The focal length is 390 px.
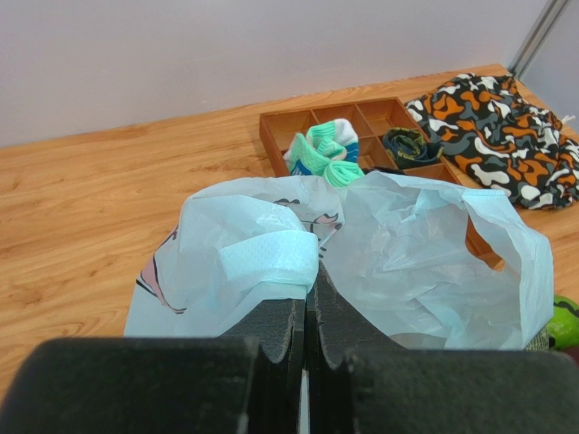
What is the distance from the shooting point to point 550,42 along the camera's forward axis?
0.84 meters

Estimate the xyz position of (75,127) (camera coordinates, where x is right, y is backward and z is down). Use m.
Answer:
(-0.339, -0.636, -0.142)

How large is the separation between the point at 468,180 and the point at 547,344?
0.33 m

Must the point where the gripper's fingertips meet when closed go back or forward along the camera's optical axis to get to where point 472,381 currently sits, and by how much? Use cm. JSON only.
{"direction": "back", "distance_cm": 11.7}

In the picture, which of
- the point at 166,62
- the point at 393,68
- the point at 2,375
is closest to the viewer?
the point at 2,375

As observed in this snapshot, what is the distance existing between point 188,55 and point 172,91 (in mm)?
70

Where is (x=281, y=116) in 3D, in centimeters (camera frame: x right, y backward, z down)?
(-1.2, -66.4, -17.0)

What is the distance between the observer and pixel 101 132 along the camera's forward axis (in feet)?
2.13

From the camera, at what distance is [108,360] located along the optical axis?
3.4 cm

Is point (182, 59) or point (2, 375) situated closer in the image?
point (2, 375)

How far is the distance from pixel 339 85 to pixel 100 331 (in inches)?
23.46

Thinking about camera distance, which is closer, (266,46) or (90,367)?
(90,367)

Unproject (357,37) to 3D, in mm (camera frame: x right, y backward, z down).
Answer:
(123, -699, -324)

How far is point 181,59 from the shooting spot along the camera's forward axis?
2.014 ft

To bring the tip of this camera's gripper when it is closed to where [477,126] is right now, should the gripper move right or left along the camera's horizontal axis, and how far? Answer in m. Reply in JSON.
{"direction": "right", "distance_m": 0.340}

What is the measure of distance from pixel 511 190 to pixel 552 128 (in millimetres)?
207

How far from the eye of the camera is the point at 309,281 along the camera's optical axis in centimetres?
11.7

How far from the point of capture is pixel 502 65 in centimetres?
91.3

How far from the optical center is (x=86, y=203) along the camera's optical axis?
0.57m

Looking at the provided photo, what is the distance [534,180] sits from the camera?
626mm

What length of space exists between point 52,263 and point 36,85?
10.08 inches

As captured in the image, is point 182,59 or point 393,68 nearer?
point 182,59

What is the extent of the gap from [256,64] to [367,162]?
0.823ft

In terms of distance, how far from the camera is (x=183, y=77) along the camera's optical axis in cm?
63.7

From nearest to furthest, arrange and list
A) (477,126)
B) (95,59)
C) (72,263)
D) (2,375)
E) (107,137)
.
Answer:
(2,375) → (72,263) → (95,59) → (107,137) → (477,126)

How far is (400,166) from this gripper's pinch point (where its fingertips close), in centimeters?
49.7

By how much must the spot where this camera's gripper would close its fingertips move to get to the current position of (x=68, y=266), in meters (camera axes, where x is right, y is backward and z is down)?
(-0.288, -0.360, 0.042)
